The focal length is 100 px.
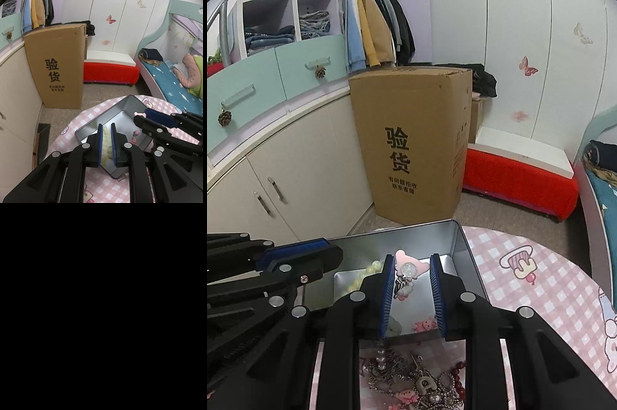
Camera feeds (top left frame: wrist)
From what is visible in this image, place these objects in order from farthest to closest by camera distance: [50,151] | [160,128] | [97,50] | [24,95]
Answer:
[97,50] → [24,95] → [50,151] → [160,128]

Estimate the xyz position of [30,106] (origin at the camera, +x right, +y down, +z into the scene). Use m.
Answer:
(-0.642, 0.045, 0.693)

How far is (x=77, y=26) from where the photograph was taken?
0.444 meters

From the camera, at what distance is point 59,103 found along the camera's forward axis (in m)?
0.981

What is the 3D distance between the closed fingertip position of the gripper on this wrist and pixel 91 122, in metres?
0.030

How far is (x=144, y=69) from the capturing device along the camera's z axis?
1.134m

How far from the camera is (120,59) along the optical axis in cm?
115.8

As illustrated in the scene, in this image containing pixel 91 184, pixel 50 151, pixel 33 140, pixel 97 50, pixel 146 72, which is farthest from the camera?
pixel 97 50

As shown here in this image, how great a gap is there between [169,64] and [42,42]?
1.782 meters

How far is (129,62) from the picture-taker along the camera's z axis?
1.143 metres

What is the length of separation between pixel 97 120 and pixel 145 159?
4.46 inches

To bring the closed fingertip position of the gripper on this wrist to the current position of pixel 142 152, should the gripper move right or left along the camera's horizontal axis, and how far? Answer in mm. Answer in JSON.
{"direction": "right", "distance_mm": 27}

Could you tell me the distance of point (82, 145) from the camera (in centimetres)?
7.8

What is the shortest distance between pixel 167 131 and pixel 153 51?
4.770 feet

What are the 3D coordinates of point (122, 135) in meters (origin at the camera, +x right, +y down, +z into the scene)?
(0.022, 0.035, 0.094)

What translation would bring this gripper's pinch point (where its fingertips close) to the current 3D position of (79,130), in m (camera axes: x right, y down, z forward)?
(-0.039, 0.006, 0.010)

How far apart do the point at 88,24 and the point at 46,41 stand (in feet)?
1.813

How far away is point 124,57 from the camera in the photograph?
1.225 metres

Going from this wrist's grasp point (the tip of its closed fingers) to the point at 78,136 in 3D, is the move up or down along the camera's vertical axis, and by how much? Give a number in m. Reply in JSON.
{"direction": "down", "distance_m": 0.020}

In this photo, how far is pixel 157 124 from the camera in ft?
0.332

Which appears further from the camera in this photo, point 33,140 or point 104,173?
point 33,140

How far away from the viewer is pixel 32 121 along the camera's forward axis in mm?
732

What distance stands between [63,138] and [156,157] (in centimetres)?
18.4

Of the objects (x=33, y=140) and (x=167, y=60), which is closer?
(x=33, y=140)

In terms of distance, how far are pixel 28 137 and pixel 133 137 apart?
0.864m

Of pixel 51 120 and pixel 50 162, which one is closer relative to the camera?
pixel 50 162

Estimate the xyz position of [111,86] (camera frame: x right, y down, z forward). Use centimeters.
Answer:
(14.8, -21.5, 137.4)
